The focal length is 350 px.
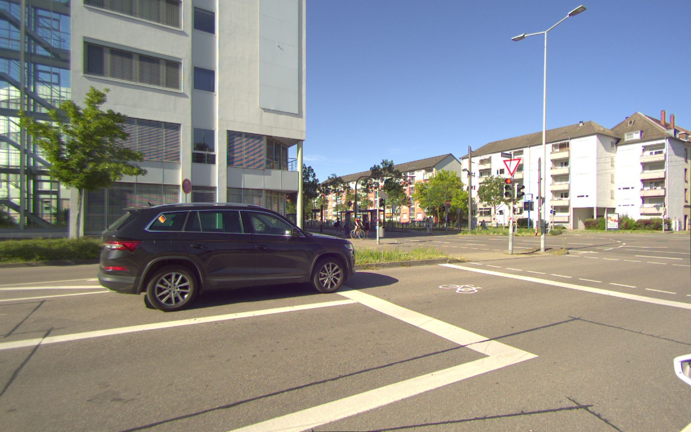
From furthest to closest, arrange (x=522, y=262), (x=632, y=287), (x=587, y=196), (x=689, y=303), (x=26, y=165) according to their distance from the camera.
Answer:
(x=587, y=196) → (x=26, y=165) → (x=522, y=262) → (x=632, y=287) → (x=689, y=303)

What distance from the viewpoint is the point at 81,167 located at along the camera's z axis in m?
15.0

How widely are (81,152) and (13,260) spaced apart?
561 centimetres

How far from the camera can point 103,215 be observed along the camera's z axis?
19.3 m

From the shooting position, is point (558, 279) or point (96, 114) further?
point (96, 114)

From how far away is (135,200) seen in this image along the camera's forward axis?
65.9 feet

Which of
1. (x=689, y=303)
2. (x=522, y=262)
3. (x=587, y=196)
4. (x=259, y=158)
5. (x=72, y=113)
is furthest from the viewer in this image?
(x=587, y=196)

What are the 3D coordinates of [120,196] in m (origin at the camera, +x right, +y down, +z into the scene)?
(-12.70, -1.17, 19.73)

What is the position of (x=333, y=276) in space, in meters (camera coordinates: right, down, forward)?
(-0.29, 1.10, 7.00)

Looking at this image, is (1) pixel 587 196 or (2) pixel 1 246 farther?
(1) pixel 587 196

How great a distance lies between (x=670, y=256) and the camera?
44.5 ft

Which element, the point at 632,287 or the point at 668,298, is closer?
the point at 668,298

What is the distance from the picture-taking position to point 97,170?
1537 centimetres

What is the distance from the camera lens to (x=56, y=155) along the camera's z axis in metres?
15.1

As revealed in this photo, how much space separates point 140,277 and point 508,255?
40.5 ft

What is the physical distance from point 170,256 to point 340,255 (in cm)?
313

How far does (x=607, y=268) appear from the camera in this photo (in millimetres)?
10231

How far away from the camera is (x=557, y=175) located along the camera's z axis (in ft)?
207

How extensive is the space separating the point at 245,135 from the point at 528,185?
59.0 metres

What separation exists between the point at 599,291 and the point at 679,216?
71224 millimetres

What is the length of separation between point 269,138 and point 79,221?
1296 centimetres

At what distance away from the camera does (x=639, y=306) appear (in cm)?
614

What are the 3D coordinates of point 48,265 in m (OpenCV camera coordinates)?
(-9.14, 1.37, 10.81)
